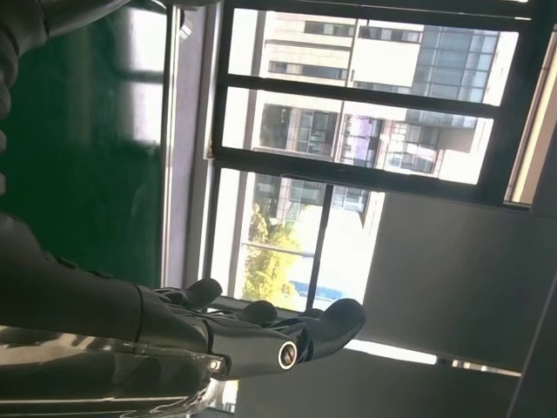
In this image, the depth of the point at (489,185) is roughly 7.3 feet.
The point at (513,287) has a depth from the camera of 7.3 feet.
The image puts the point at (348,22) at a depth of 7.7 feet.
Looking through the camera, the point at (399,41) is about 7.5 feet away.
